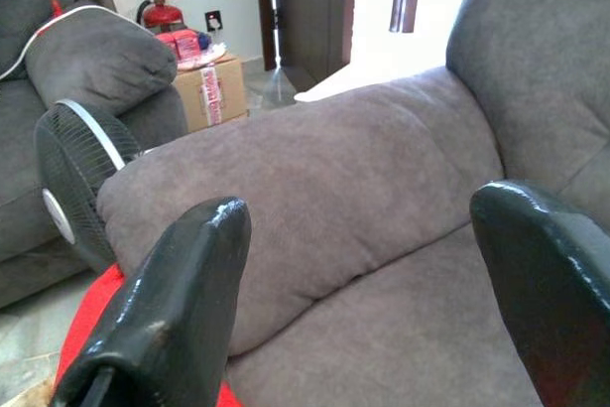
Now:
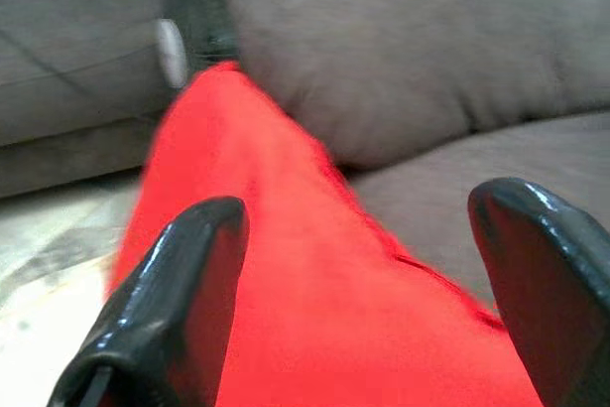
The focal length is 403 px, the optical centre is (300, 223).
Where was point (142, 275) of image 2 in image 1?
on the gripper
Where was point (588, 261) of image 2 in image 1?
on the gripper
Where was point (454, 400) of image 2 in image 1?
out of view
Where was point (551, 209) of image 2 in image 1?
on the gripper
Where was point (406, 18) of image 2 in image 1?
hidden
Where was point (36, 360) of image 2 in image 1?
out of view
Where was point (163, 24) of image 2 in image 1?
[41, 195]
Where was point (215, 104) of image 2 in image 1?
hidden
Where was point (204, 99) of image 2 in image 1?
[85, 328]
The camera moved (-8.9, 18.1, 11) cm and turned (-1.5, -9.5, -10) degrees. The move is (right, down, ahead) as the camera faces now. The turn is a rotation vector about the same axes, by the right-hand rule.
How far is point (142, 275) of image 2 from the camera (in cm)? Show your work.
In image 1: it moves with the camera, so can't triangulate
Depth by eye ~ 6.3 cm
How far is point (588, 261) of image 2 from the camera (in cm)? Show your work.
In image 1: it moves with the camera, so can't triangulate
Depth by eye ~ 6.3 cm
